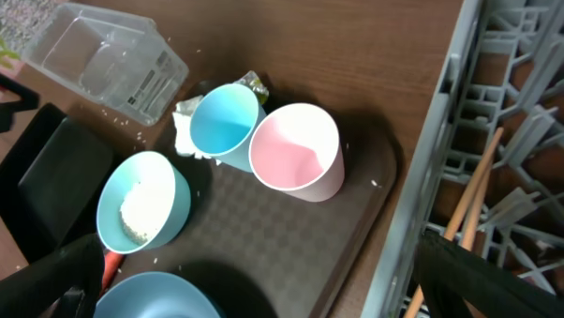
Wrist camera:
<question>How far does the arm still need to advance before the fingertips are even with the small light-blue cup at column 146, row 168?</question>
<answer>270 millimeters</answer>
<question>Can you see if the small light-blue cup at column 146, row 168 is left of the fingertips? Reply YES or NO.</question>
<answer>YES</answer>
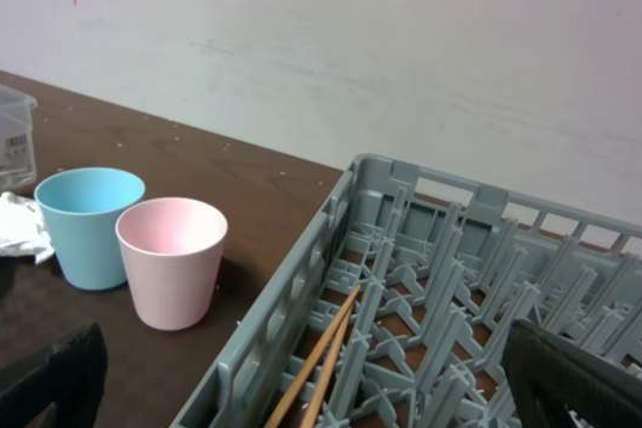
<question>How far does the arm still need to advance before the fingertips are even with the small light-blue cup at column 84, row 196?</question>
<answer>231 millimeters</answer>
<question>Can you see if the paper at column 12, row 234 is left of the fingertips? Reply YES or NO.</question>
<answer>YES</answer>
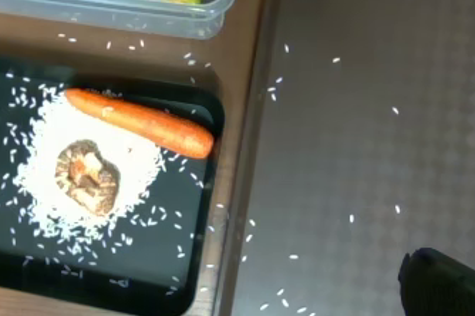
<question>How far does the arm still need to advance before the fingertips are even with the small orange carrot?</question>
<answer>269 millimeters</answer>
